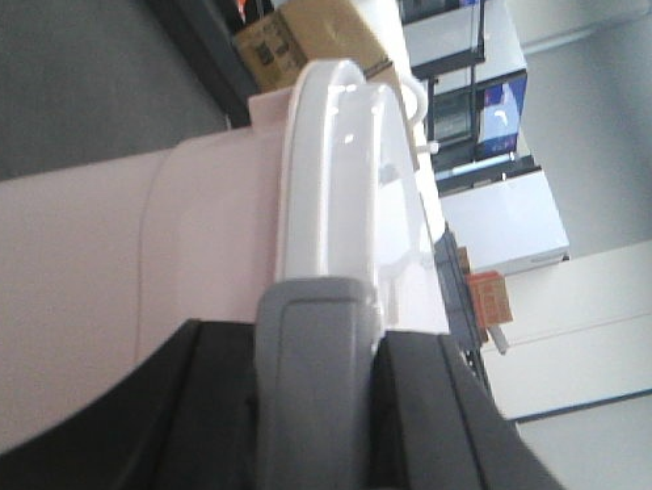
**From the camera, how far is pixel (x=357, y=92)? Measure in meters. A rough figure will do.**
About 0.16 m

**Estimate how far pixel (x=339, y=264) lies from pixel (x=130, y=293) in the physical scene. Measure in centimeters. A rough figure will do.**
About 6 cm

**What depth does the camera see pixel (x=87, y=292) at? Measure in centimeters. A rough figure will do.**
About 16 cm

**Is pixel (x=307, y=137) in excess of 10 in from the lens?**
No

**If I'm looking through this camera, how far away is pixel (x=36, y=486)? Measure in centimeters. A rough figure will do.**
About 7 cm

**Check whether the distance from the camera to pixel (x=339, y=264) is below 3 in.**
No

